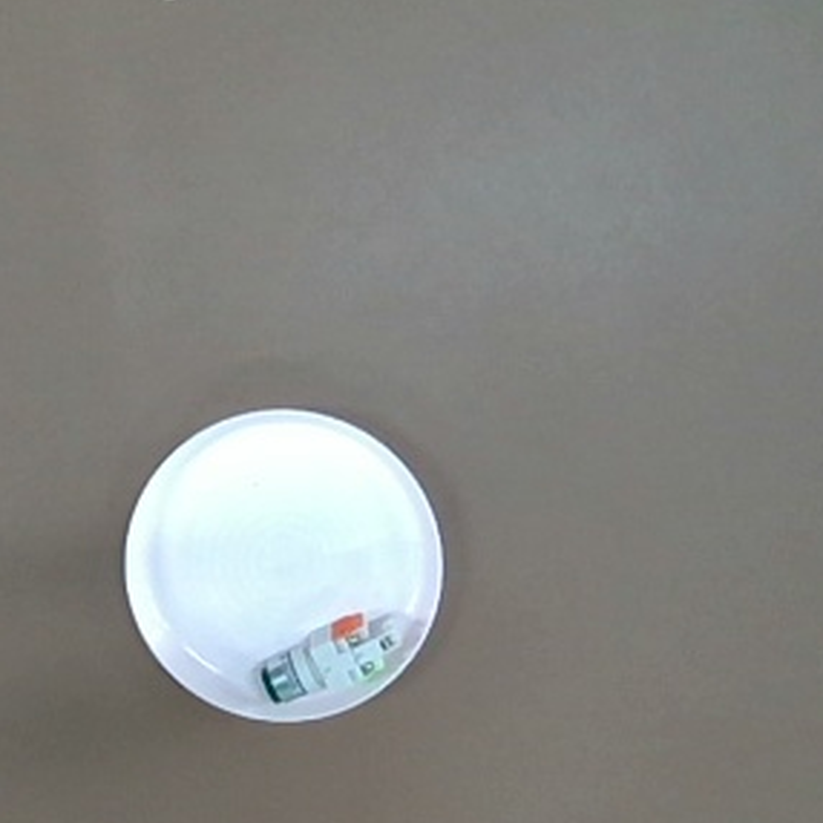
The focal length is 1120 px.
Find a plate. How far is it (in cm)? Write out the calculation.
Pixel: (283, 525)
Endpoints: (125, 565), (441, 565)
Span in the image = 441 - 125 = 316 px
Physical span ≈ 18.5 cm
Depth = focal length * physical span / span in the image = 1120 * 18.5 / 316 = 65.6 cm
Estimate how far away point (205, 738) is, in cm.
68.2
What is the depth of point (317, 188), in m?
0.637
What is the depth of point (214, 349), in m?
0.651
